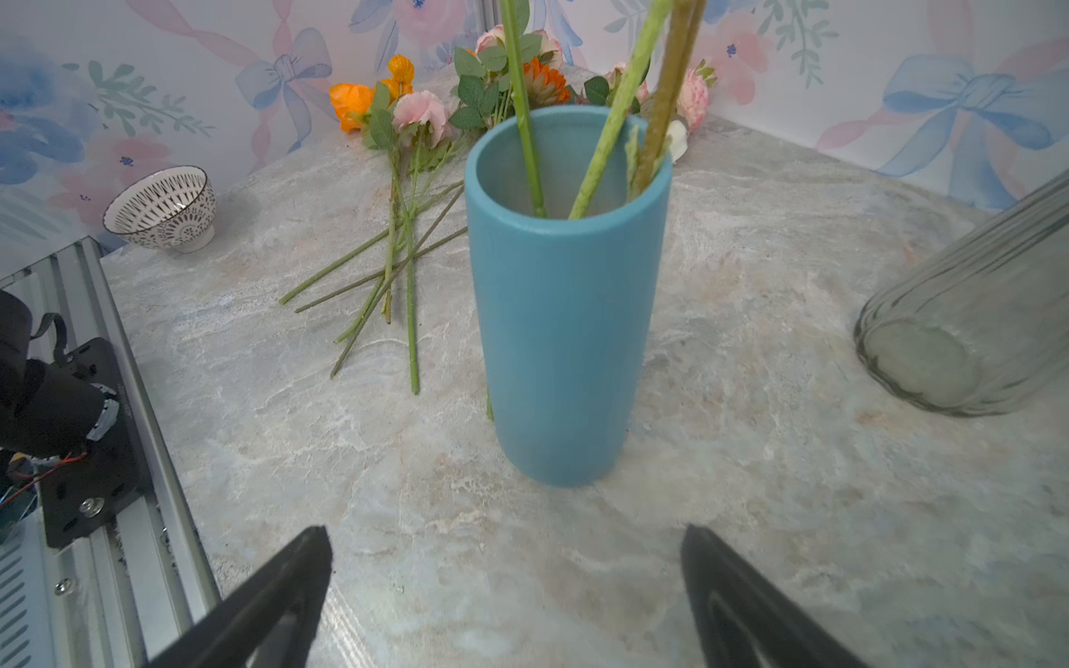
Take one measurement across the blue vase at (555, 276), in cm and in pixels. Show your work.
True size ≈ 21.5 cm
Opposite edges: (532, 477), (576, 105)
Size in pixels = √((576 - 532)² + (477 - 105)²) = 375 px
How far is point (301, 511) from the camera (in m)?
0.287
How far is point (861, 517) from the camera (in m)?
0.249
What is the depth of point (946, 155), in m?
0.394
